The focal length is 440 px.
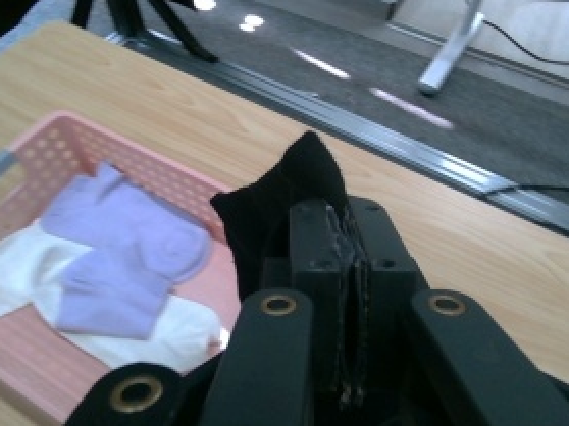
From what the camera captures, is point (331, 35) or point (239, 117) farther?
point (331, 35)

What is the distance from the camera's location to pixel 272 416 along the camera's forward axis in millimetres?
50

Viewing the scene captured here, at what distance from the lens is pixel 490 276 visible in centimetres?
43.7

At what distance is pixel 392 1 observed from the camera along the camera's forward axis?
62.43 inches

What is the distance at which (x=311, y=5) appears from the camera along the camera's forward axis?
66.75 inches

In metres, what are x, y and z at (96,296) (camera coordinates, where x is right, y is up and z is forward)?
(-0.169, -0.075, 0.404)

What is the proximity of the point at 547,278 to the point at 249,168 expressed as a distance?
33.2cm

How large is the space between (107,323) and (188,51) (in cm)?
131.1

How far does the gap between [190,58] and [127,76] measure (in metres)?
1.020

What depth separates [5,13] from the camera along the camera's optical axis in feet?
3.902

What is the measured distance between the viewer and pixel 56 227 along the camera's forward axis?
17.77 inches

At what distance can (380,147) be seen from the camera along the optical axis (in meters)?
1.318

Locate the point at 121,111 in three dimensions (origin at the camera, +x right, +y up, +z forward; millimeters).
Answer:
(-202, 127, 551)

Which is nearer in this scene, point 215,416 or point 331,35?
point 215,416

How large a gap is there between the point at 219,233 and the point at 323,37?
52.81 inches

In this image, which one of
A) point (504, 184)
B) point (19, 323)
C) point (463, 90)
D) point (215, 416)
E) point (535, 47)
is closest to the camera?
point (215, 416)

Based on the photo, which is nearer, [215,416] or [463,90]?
[215,416]

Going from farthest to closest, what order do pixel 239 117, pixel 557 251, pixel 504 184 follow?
1. pixel 504 184
2. pixel 239 117
3. pixel 557 251

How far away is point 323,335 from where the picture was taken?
0.259 ft

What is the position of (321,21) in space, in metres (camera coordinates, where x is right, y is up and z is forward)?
(0.139, 0.719, 1.646)

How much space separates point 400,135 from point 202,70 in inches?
27.30

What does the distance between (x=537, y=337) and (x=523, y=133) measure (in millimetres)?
1148

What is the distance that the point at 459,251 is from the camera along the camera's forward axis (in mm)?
451
